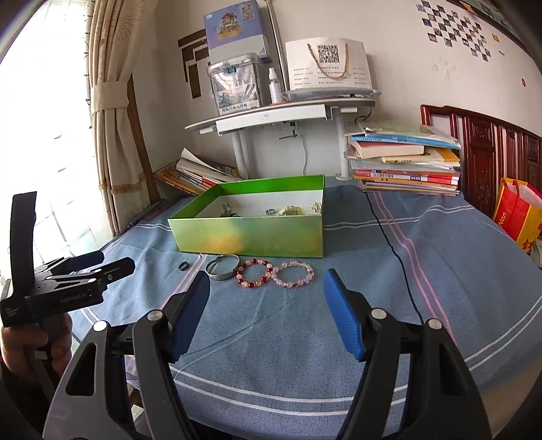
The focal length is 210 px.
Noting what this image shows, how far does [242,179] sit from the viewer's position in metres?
0.723

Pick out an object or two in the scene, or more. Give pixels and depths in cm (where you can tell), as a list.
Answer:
- red-yellow bag (518, 213)
- green box (251, 237): 32.4 cm
- red-and-pink bead bracelet (255, 272)
- silver bangle (222, 267)
- pale pink bead bracelet (294, 273)
- dark ring (183, 266)

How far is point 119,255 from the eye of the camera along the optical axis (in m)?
0.418

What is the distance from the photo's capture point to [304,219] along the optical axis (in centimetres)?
28.5

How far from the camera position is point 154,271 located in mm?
340

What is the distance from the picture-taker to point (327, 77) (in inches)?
18.26

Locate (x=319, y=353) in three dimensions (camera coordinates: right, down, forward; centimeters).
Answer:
(5.1, 13.3, 17.2)

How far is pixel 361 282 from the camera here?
0.247 m

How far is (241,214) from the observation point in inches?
20.04

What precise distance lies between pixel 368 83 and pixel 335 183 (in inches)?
13.16

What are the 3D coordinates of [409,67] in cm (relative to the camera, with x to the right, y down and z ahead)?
(49.8, -53.7, 45.2)

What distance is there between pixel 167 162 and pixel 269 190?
1.639ft

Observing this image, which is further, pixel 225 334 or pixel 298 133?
pixel 298 133

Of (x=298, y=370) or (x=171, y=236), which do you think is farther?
(x=171, y=236)

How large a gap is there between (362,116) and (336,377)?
659 mm

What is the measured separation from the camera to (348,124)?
549mm

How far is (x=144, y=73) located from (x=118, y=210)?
537mm

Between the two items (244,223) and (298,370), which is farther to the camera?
(244,223)
